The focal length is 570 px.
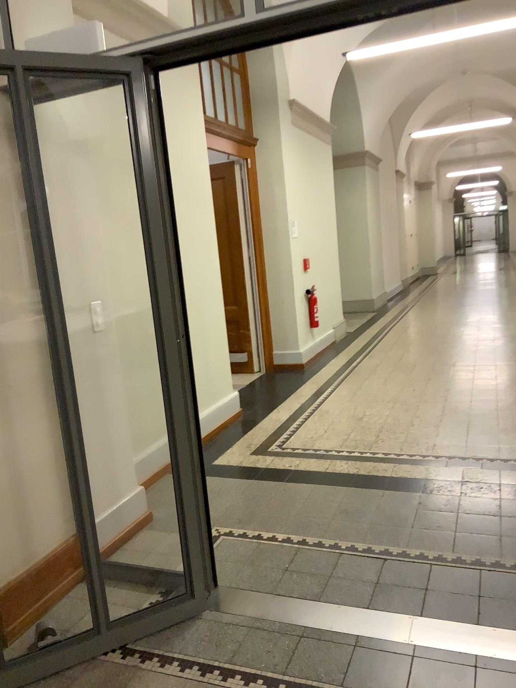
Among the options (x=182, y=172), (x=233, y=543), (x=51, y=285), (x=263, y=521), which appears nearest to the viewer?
(x=51, y=285)

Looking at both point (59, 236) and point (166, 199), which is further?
point (166, 199)

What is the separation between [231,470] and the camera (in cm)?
377

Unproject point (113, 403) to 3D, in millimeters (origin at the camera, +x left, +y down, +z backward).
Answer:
(529, 245, -2107)

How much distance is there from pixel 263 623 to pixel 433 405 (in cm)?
290

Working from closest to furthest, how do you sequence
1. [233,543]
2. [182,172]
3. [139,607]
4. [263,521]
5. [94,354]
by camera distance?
[94,354] → [139,607] → [233,543] → [263,521] → [182,172]

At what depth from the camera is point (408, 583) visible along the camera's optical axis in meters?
2.35

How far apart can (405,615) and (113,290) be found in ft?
5.30

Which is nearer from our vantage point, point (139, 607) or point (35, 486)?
point (35, 486)

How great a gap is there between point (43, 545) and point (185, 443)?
0.62 metres

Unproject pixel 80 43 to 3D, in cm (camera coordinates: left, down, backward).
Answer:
(68, -114, -222)

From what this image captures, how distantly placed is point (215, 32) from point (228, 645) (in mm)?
2177

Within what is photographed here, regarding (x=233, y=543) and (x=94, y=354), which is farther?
(x=233, y=543)

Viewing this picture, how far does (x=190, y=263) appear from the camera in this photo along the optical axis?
4312 millimetres

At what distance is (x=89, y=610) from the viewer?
7.06 feet

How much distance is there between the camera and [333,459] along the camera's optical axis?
377 cm

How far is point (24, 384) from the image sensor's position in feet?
7.17

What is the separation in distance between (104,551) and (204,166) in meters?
3.22

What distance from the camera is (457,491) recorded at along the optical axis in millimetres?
3113

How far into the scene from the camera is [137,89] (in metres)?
1.98

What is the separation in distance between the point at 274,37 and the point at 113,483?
6.01 ft

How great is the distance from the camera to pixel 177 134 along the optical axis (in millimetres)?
4250

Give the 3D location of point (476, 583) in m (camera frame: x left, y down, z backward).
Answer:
(-0.88, 0.99, -2.31)
